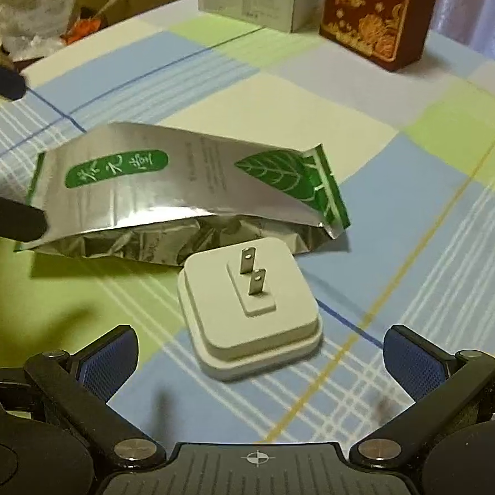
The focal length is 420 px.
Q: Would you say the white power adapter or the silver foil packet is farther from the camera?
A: Farther: the silver foil packet
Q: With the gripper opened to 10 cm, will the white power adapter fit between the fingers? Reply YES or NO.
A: YES
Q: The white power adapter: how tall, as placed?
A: I'd say 3.5 cm.
